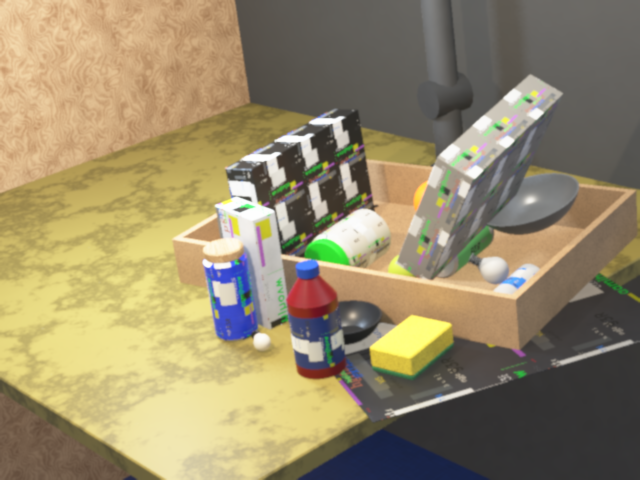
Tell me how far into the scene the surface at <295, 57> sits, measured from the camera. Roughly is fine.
9 ft
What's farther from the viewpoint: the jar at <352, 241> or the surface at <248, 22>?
the surface at <248, 22>
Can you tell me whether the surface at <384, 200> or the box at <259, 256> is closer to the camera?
the box at <259, 256>
